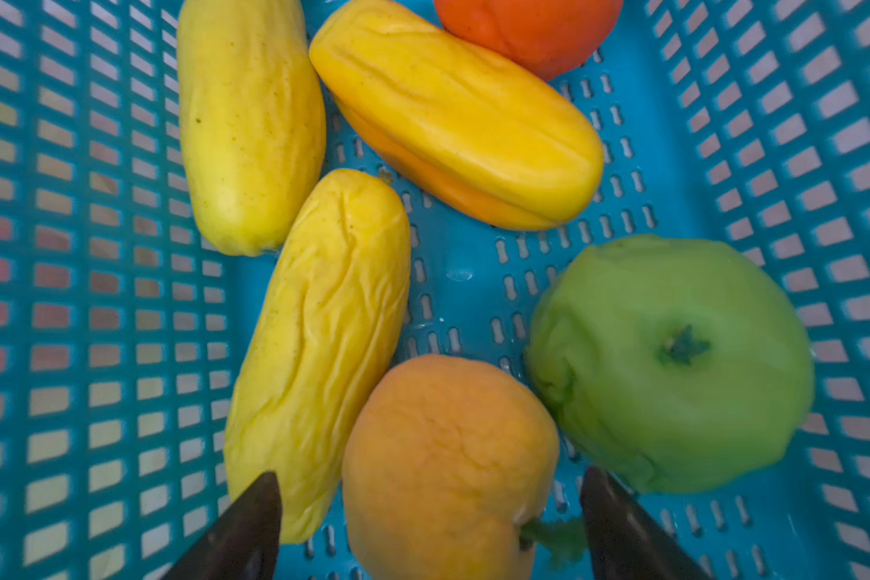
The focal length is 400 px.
In normalised coordinates running from -1 at the left edge to +1 at the right edge, is the green fruit located at (669, 356)'s horizontal coordinate negative or positive?
Answer:
positive
If a robot sorting these two by position mixed up its rule and ordered them left-to-right instead of right-to-left, which comes first, the peach-orange fruit located at (447, 481) or the green fruit located at (669, 356)?
Answer:
the peach-orange fruit
